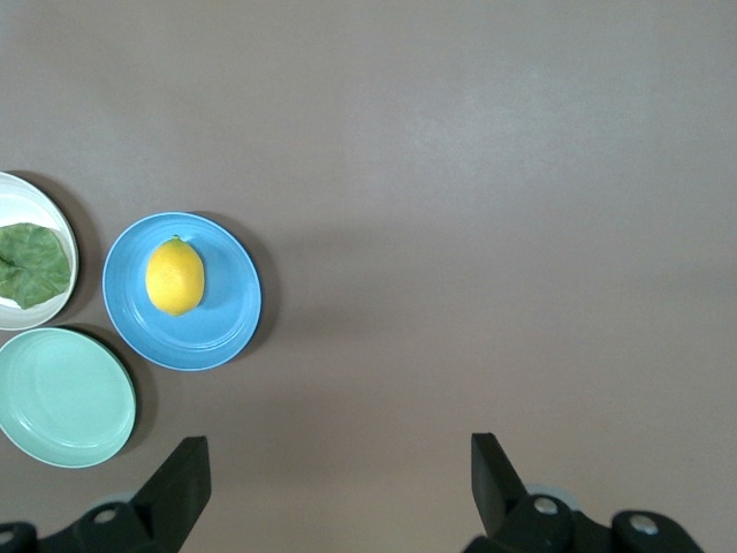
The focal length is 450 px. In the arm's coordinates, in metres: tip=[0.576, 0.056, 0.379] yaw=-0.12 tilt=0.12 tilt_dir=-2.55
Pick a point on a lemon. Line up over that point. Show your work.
Lemon: pixel (175, 277)
Where the gripper would land: (388, 266)
Offset right in the picture ≈ -0.232 m
Offset up in the picture ≈ -0.003 m
Picture right, in the arm's axes = (cos(yaw), sin(yaw)) = (cos(-0.12), sin(-0.12)) = (0.993, -0.120)
Picture up, in the arm's axes = (-sin(yaw), cos(yaw)) = (0.120, 0.993)
Move = offset right · picture right + offset up · picture up = -0.232 · (0.993, -0.120) + (-0.003) · (0.120, 0.993) = (-0.231, 0.025) m
New position = tip + move = (0.576, 0.056) + (-0.231, 0.025) = (0.345, 0.081) m
Length of the move = √((-0.231)² + 0.025²) = 0.232 m
Lined up before moving (within 0.02 m)? 0.232 ≥ 0.02, so no
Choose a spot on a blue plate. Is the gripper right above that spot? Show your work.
Blue plate: pixel (230, 324)
Where the gripper would land: (388, 266)
Offset right in the picture ≈ -0.196 m
Offset up in the picture ≈ -0.073 m
Picture right, in the arm's axes = (cos(yaw), sin(yaw)) = (cos(-0.12), sin(-0.12)) = (0.993, -0.120)
Picture up, in the arm's axes = (-sin(yaw), cos(yaw)) = (0.120, 0.993)
Move = offset right · picture right + offset up · picture up = -0.196 · (0.993, -0.120) + (-0.073) · (0.120, 0.993) = (-0.203, -0.049) m
New position = tip + move = (0.576, 0.056) + (-0.203, -0.049) = (0.373, 0.007) m
Length of the move = √((-0.203)² + (-0.049)²) = 0.209 m
Lined up (within 0.02 m)? 0.209 ≥ 0.02, so no
